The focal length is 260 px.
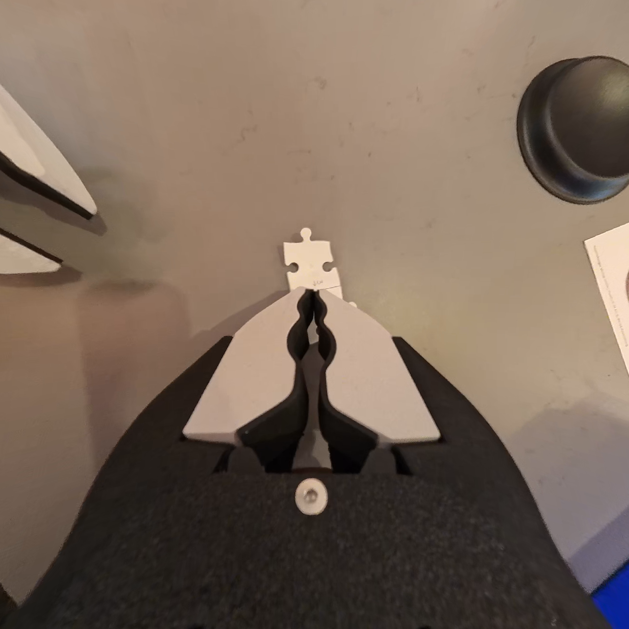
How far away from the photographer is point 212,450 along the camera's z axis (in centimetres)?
6.0

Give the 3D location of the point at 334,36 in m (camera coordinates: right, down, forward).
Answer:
(0.011, -0.158, 0.150)

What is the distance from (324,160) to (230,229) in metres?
0.066

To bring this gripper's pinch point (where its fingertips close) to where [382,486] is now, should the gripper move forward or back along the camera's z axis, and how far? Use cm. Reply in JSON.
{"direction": "back", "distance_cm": 9.2}

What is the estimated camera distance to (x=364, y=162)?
0.153m

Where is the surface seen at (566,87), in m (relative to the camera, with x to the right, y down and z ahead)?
(0.147, -0.132, 0.154)

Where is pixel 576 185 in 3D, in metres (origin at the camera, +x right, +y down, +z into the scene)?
(0.159, -0.078, 0.160)

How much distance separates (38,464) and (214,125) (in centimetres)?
19.6

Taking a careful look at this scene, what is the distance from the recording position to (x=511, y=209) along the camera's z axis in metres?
0.163

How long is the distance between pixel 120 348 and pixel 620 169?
0.302 metres

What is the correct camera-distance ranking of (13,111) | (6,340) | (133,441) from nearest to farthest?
(133,441)
(13,111)
(6,340)

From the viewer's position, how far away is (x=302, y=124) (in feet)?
0.487

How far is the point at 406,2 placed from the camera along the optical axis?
155mm

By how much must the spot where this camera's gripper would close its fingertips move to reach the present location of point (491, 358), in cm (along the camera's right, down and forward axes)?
(10.9, 3.7, 1.8)

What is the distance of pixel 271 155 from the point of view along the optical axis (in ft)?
0.480

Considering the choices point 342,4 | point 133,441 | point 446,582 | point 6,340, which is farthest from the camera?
point 342,4

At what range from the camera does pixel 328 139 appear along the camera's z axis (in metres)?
0.150

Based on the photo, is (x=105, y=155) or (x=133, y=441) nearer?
(x=133, y=441)

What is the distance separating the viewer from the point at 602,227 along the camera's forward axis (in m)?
0.170

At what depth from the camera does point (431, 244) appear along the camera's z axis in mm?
157

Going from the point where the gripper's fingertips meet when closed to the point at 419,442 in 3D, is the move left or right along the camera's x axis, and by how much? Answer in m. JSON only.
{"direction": "right", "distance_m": 0.026}

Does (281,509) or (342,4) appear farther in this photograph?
(342,4)

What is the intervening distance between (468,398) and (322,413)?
12.8cm

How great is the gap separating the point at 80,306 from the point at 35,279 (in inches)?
0.96

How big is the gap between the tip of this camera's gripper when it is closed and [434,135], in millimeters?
121

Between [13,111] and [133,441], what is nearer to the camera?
[133,441]

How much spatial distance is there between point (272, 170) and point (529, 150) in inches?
6.15
